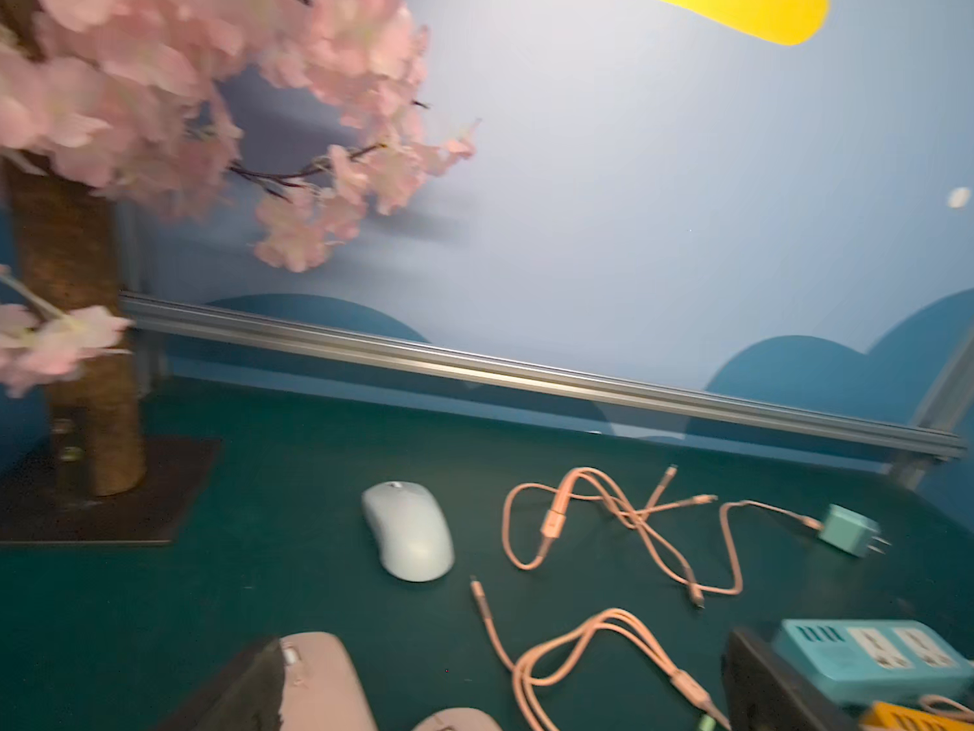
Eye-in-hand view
jaw tips to the wireless mouse located at (404, 517) forward along the approach axis: 21.1 cm.
jaw tips to the orange power strip located at (893, 717) forward along the approach axis: 10.2 cm.
planar TCP move to the orange power strip located at (893, 717): 26.1 cm right, 22.3 cm down.
the wireless mouse located at (404, 517) lateral offset from the jaws: 8.0 cm left.
